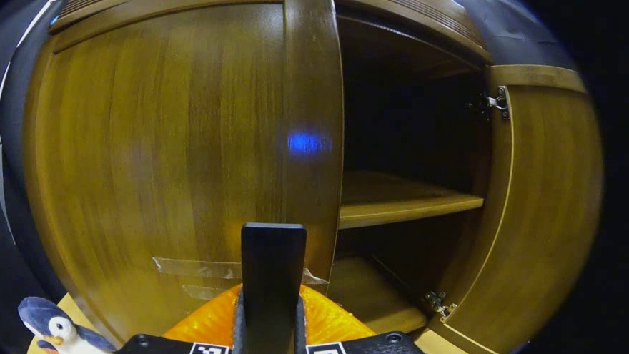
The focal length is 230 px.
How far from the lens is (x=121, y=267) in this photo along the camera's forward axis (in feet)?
0.388

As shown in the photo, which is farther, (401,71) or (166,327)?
(401,71)

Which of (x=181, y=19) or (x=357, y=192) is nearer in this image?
(x=181, y=19)

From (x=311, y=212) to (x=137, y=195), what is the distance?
118mm

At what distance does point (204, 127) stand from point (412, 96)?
0.418 meters

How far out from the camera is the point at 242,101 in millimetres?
127

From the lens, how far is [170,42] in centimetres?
10.5

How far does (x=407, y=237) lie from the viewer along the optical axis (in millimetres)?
459

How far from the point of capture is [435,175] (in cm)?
37.4

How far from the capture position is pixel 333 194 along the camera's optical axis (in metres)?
0.149

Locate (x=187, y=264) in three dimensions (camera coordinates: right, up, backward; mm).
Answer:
(-89, -73, -135)

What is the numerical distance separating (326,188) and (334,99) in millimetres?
65

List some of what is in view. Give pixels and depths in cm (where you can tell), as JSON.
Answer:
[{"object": "inner shelf", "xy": [399, 200], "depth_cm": 25.4}, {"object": "small penguin toy", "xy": [65, 343]}]

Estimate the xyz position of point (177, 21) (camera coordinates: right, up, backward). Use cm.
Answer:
(-8.6, 12.6, -10.1)

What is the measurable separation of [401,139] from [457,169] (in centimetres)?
17.0

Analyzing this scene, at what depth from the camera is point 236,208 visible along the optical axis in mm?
136

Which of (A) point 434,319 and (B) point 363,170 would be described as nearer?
(A) point 434,319

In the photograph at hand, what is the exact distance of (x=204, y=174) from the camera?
0.127 meters
